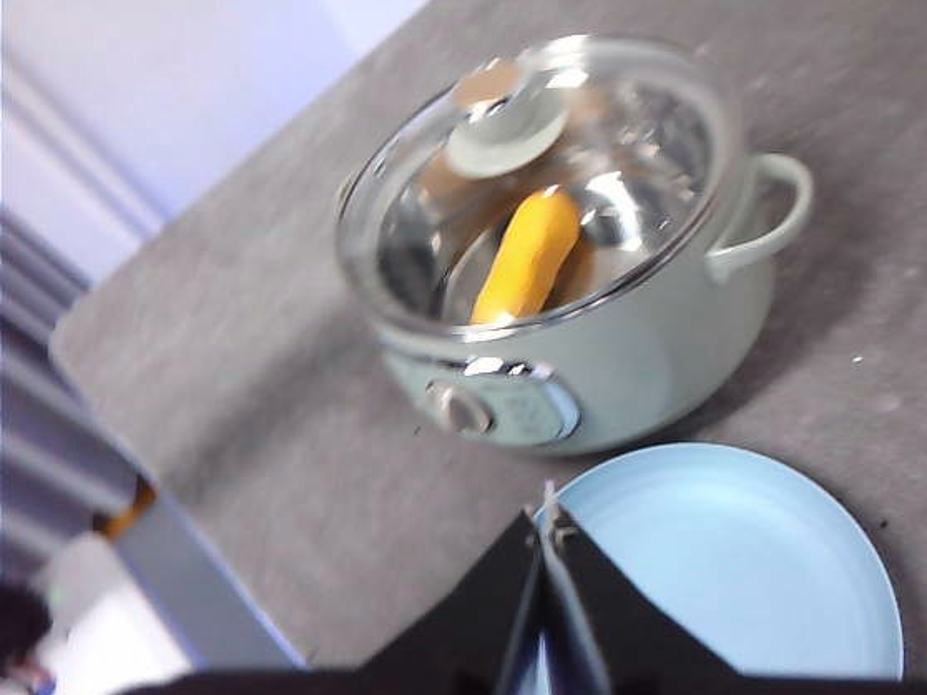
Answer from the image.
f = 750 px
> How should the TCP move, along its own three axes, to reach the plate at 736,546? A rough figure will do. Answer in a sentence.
101 mm right, 149 mm down and 218 mm forward to get there.
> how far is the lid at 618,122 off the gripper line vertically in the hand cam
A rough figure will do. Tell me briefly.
Jog 53 mm up.
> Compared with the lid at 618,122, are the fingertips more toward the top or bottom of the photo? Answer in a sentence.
The fingertips are nearer the bottom of the photo than the lid at 618,122.
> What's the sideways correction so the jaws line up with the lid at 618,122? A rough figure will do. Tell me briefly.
48 mm right or so.
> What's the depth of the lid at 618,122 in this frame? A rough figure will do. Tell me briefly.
The lid at 618,122 sits about 479 mm away.
